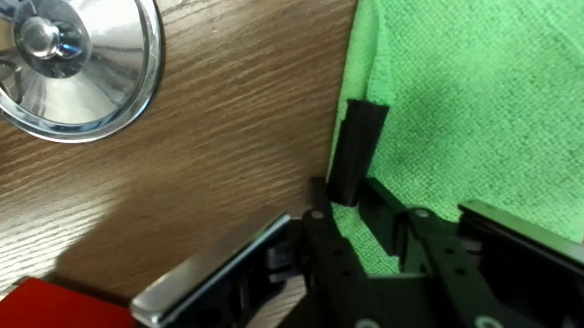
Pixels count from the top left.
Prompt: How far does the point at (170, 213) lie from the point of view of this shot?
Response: 0.188 m.

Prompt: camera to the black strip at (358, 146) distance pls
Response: 0.156 m.

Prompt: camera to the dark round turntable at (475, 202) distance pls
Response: I can't tell, because I don't see any dark round turntable.

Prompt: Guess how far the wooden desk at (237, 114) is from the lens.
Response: 0.170 m.

